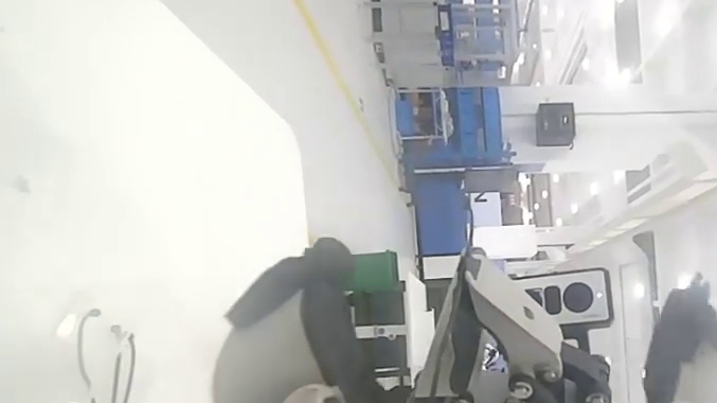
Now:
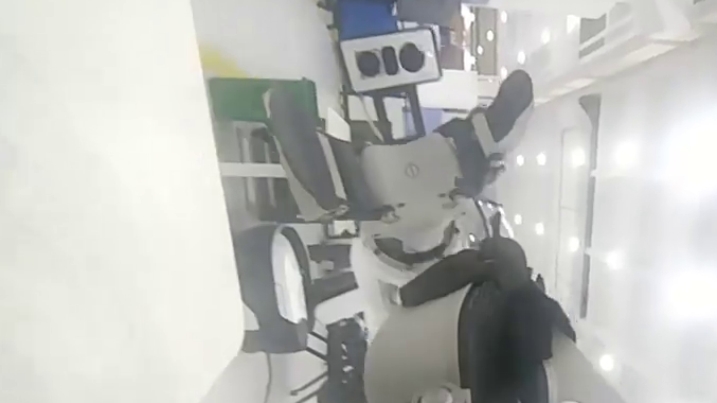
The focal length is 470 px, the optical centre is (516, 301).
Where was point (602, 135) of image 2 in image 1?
[659, 267]
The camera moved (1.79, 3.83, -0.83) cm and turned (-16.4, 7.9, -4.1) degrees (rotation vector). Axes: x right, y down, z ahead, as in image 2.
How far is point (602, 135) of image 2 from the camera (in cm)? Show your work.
Same point in image 1: (659, 267)
Lens distortion: small
With the camera's turn undone = (659, 267) rotated by (16.4, -7.9, 4.1) degrees = (604, 137)
Shift in x = 604 - 602 = 2 px, too small to triangulate
Depth ≈ 596.1 cm
